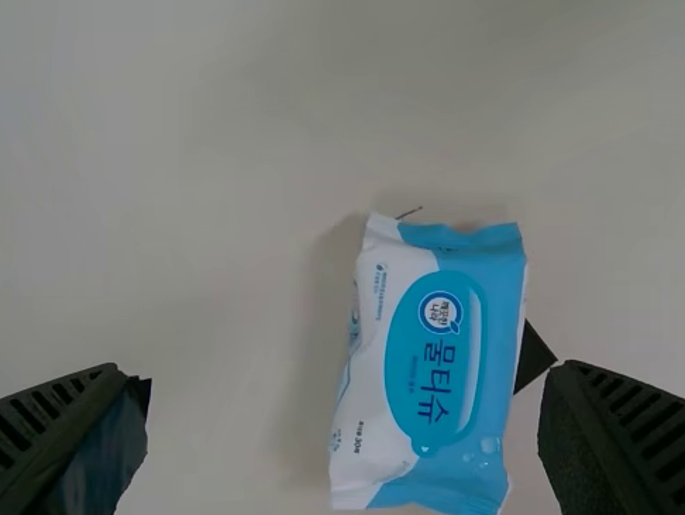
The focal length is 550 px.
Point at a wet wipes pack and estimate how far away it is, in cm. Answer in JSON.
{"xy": [437, 304], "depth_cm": 24.7}
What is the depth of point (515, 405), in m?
0.295
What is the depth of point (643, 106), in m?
0.312
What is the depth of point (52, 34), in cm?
30.3
